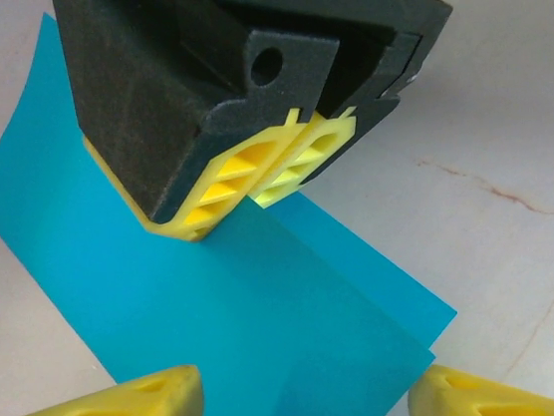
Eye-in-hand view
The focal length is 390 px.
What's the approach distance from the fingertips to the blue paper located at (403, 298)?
About 3.3 cm
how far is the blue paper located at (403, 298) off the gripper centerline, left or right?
3.1 cm to the right
